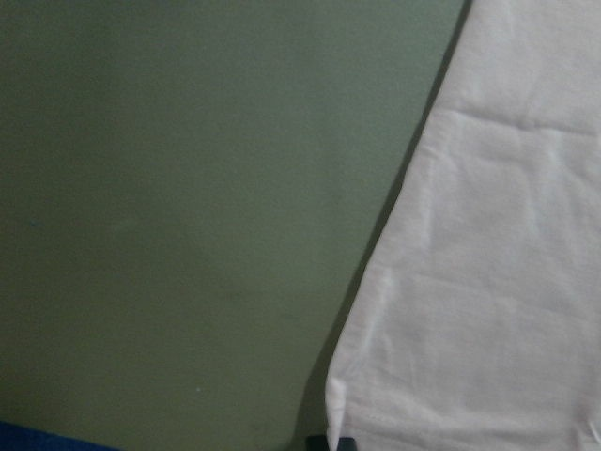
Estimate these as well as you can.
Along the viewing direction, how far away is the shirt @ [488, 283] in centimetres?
16.0
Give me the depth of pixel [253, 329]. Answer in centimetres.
15.1
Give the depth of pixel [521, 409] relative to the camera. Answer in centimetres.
16.3
